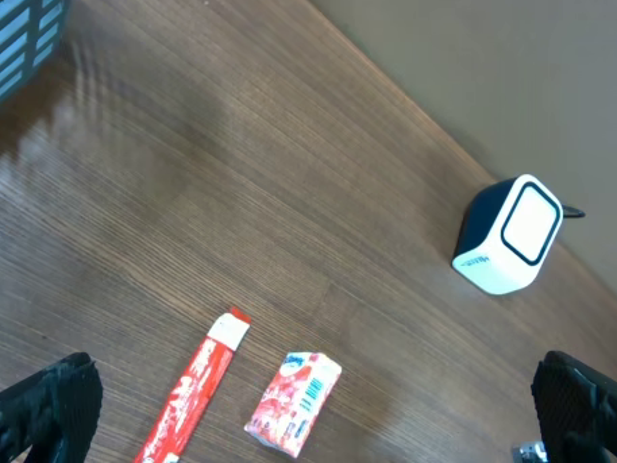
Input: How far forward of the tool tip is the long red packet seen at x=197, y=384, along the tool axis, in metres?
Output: 0.172
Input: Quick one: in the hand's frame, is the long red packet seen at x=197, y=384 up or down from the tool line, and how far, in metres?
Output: down by 0.185
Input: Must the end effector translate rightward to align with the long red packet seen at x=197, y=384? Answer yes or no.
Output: no
